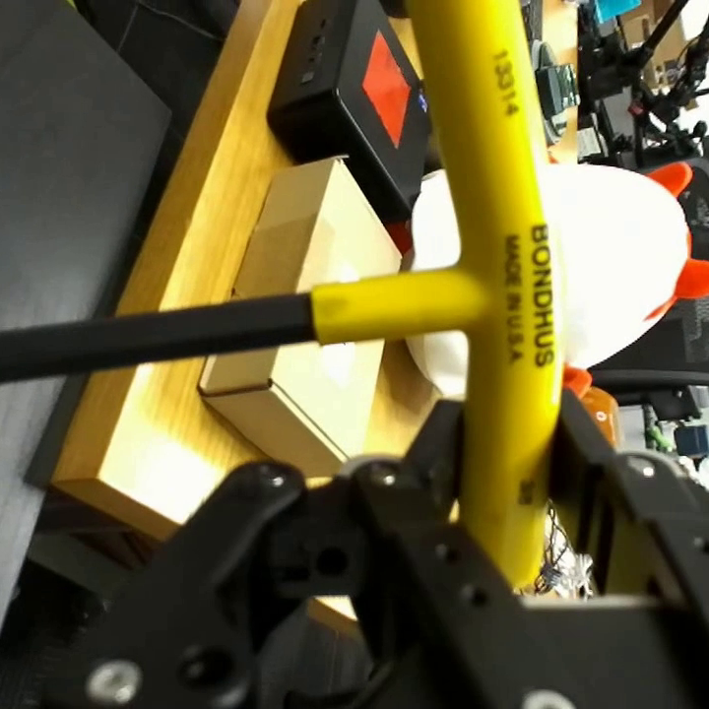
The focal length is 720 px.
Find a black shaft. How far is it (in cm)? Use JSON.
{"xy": [74, 348], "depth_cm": 13.1}
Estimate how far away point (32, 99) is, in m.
0.301
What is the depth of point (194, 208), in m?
0.370
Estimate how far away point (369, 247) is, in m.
0.440
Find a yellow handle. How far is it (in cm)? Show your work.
Pixel: (485, 298)
Opposite edges: (312, 294), (560, 291)
Size in the image = sqrt((560 - 312)**2 + (294 - 291)**2) = 248 px
Actual size ~ 4.4 cm
Depth = focal length * actual size / size in the image = 720 * 4.4 / 248 = 12.8 cm
